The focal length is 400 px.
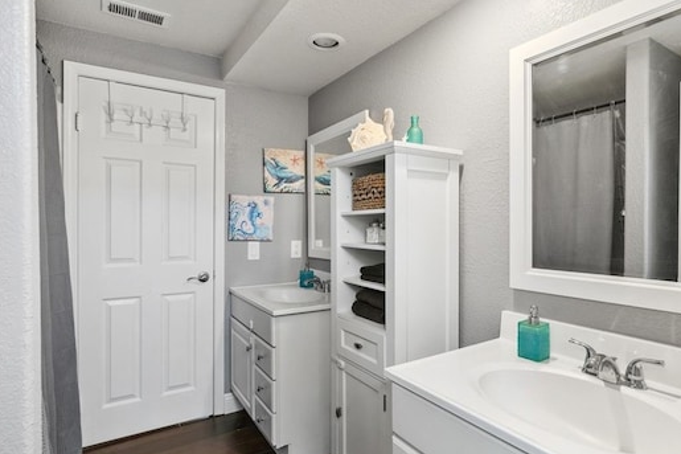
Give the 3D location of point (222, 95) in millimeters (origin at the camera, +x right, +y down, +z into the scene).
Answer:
(-788, -881, 2664)

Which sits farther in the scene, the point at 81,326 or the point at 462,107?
the point at 81,326

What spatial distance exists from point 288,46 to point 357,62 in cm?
42

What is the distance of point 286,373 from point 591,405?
4.59 feet

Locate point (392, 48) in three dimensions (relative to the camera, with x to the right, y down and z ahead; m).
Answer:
(0.28, -0.95, 2.09)

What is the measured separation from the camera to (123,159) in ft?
7.81

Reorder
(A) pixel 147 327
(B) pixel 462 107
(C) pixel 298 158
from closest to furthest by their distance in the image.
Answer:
(B) pixel 462 107
(A) pixel 147 327
(C) pixel 298 158

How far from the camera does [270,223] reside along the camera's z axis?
282cm

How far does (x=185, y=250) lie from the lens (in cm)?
256

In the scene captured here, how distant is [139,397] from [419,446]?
2012 mm

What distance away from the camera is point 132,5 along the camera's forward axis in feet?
6.63

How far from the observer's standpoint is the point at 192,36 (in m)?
2.35

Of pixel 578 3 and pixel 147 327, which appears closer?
pixel 578 3

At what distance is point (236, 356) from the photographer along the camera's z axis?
2600 millimetres

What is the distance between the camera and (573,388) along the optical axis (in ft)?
3.73

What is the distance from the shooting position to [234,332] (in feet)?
8.61

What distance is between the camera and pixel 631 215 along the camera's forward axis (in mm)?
1152

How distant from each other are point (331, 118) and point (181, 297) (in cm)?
152

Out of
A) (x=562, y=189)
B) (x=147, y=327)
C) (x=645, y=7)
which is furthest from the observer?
(x=147, y=327)

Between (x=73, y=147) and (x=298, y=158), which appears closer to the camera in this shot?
(x=73, y=147)

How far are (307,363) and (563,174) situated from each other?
60.2 inches

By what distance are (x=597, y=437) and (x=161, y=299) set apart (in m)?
2.30

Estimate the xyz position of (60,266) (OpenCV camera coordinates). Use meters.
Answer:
(-1.27, 0.18, 1.84)
